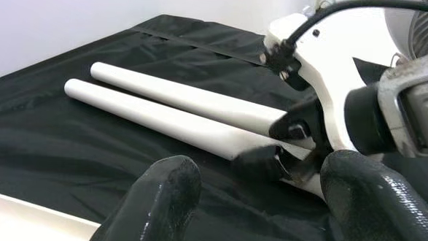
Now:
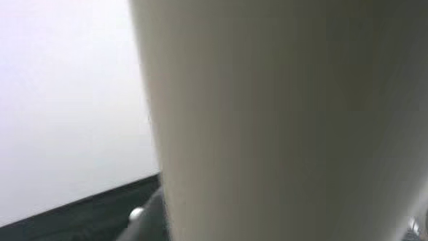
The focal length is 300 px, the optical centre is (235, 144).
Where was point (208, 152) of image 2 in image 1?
out of view
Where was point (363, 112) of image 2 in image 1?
out of view
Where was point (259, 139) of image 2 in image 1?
out of view
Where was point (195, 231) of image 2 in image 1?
out of view
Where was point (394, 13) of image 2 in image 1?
out of view
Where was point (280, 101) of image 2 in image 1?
out of view
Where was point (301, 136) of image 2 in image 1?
out of view
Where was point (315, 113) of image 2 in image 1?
out of view
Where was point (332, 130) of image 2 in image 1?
out of view
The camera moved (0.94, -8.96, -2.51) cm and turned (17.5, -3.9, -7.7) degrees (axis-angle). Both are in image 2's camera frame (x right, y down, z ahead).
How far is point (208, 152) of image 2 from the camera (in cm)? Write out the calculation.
Same point in image 1: out of view, so can't triangulate
Depth by eye ≈ 5.4 cm
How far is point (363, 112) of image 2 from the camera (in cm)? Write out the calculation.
Same point in image 1: out of view, so can't triangulate
Depth by eye ≈ 4.7 cm
